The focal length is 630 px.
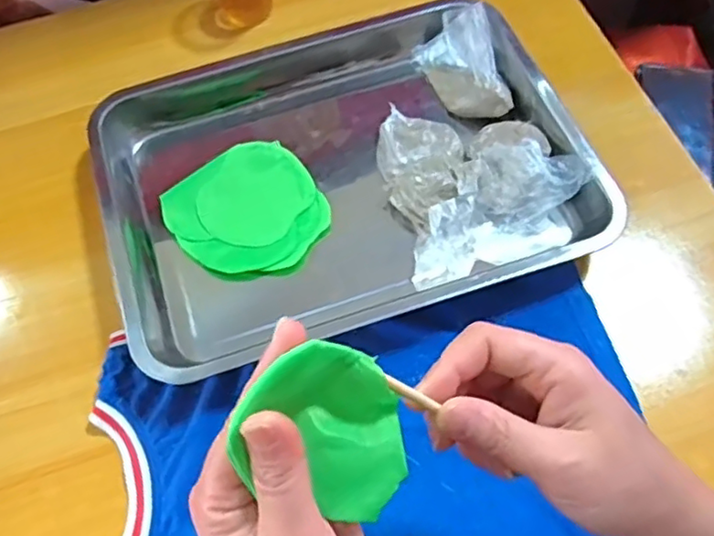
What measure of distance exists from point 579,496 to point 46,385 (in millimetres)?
370

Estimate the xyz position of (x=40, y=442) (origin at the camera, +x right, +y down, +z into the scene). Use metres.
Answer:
(-0.218, 0.120, 0.424)

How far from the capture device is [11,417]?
1.422 feet

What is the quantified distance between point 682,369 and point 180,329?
0.36m

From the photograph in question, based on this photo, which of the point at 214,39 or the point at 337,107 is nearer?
the point at 337,107

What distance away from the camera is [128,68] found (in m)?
0.61

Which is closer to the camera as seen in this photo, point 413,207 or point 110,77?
point 413,207

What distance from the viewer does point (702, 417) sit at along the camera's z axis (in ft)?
1.44

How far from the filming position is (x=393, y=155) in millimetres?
509

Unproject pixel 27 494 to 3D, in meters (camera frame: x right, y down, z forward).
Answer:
(-0.219, 0.151, 0.408)

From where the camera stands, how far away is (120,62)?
61.7 cm

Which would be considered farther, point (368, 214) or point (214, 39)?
point (214, 39)

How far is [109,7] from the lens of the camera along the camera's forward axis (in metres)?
0.67

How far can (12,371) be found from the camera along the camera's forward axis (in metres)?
0.45

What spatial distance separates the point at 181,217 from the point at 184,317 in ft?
0.28

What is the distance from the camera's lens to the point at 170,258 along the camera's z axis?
481 mm

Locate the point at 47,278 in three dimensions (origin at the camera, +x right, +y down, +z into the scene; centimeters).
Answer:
(-24.5, 0.8, 48.9)

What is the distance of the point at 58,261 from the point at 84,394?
0.12 meters

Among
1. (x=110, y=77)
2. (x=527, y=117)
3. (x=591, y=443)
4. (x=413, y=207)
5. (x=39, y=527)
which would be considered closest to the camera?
(x=591, y=443)

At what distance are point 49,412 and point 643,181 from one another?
49.3cm

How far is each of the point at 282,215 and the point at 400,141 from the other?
11.5cm

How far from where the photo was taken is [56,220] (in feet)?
1.69

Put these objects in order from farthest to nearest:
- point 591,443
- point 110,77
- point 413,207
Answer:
point 110,77, point 413,207, point 591,443
